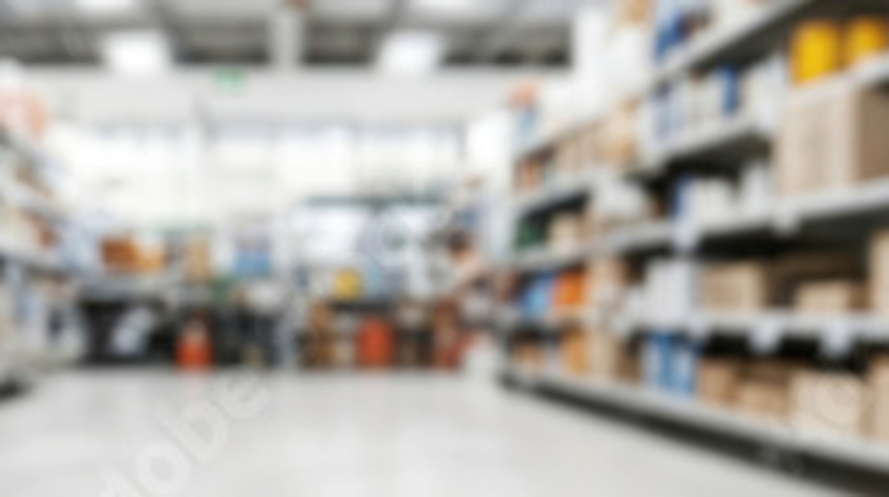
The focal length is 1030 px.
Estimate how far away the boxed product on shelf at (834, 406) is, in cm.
335.8
